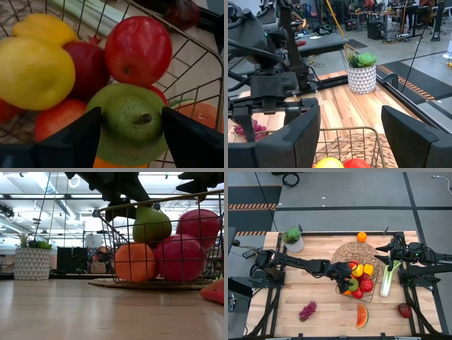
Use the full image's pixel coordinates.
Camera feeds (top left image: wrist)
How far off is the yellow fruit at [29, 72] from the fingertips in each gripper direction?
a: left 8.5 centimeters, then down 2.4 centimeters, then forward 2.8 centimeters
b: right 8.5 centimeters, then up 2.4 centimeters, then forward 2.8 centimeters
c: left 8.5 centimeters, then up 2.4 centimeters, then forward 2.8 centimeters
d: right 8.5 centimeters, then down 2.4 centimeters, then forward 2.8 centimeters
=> c: left 8.5 centimeters, then up 2.4 centimeters, then forward 2.8 centimeters
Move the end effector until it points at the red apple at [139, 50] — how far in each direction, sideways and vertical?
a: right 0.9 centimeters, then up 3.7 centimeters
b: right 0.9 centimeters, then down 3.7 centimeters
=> a: right 0.9 centimeters, then up 3.7 centimeters
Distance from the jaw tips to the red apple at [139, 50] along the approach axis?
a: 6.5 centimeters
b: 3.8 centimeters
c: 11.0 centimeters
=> a: 6.5 centimeters
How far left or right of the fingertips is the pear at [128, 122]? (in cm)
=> left 0.5 centimeters
